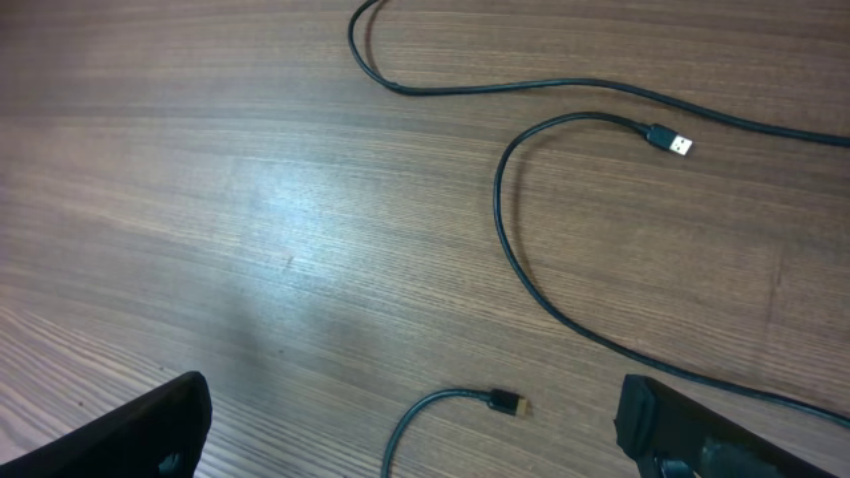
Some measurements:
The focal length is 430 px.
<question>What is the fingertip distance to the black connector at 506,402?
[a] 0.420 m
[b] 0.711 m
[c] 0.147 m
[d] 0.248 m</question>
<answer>d</answer>
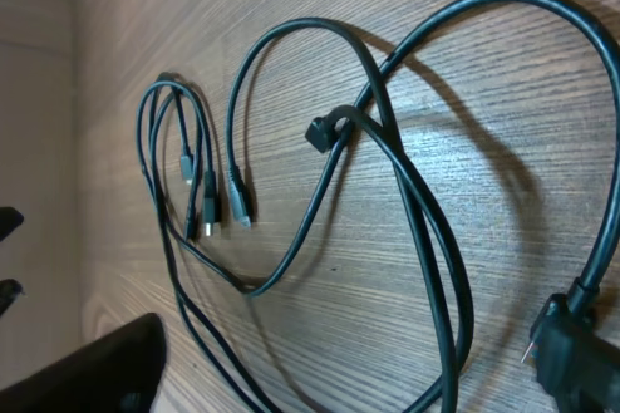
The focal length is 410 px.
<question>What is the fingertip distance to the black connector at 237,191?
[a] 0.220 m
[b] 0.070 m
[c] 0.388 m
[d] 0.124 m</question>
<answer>a</answer>
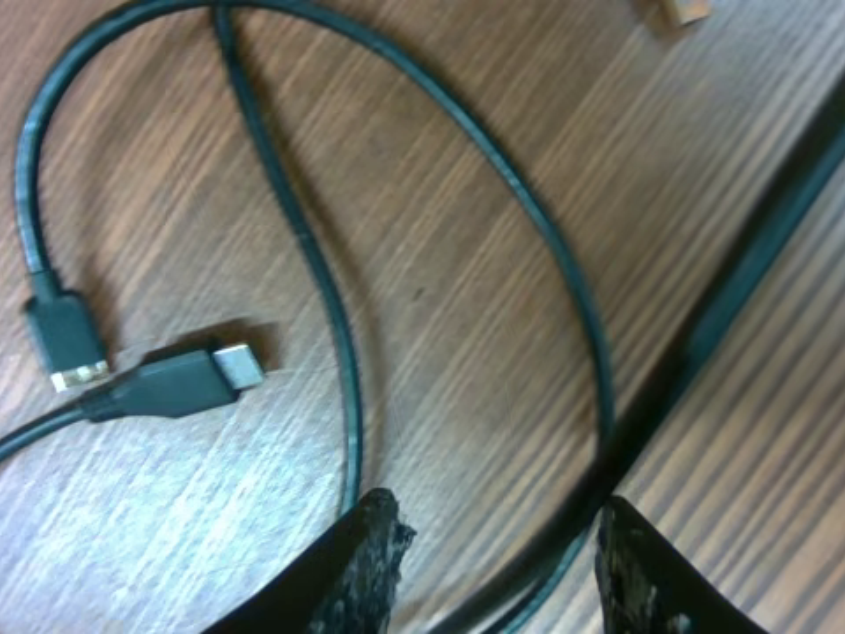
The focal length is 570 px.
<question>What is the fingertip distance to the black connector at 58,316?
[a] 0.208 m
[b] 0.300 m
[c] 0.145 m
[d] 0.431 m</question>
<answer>c</answer>
